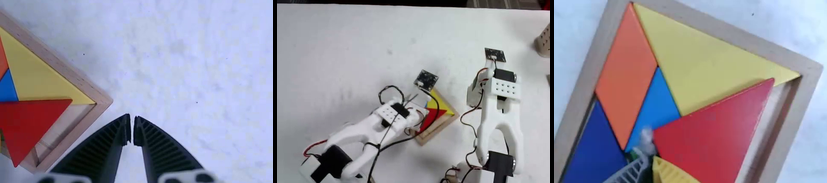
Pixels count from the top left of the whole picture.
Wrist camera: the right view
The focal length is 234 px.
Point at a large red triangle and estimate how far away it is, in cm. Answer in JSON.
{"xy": [718, 142], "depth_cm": 12.0}
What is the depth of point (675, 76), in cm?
12.2
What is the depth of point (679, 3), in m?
0.123
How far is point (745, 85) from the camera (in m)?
0.125
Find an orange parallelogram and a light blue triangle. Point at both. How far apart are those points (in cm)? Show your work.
Orange parallelogram: at (625, 79), depth ≈ 12.1 cm
Light blue triangle: at (656, 110), depth ≈ 12.2 cm
Offset across the image ≈ 2.3 cm
Depth offset = 12.2 - 12.1 = 0.1 cm
Total distance = √(offset across the image² + depth offset²) = √(2.3² + 0.1²) = 2.3 cm
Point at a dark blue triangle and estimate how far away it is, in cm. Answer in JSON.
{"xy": [596, 159], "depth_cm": 12.3}
